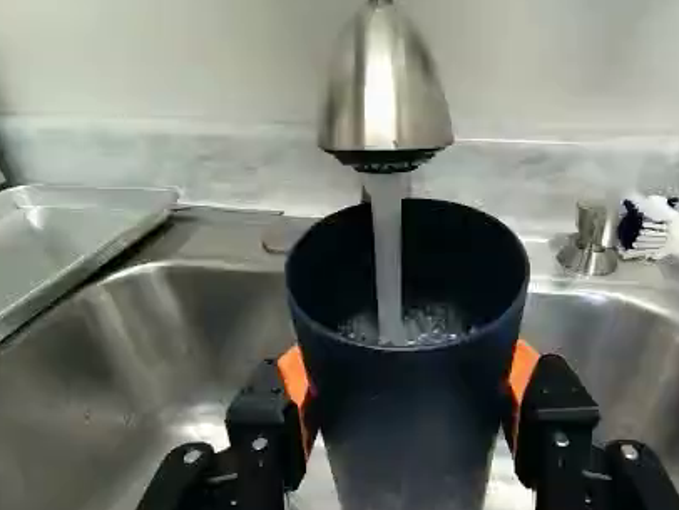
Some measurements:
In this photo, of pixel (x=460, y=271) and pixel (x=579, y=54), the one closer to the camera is pixel (x=460, y=271).
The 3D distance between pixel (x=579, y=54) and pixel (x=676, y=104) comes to one hundred thirteen millimetres.
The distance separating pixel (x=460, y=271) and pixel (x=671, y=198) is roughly three hundred forty-two millimetres.
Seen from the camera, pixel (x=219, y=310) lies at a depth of four hundred thirty-seven millimetres.
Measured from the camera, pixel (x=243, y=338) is four hundred forty-seven millimetres away.
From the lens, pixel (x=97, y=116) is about five hundred fifty-three millimetres away.
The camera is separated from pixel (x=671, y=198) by three hundred forty-three millimetres.
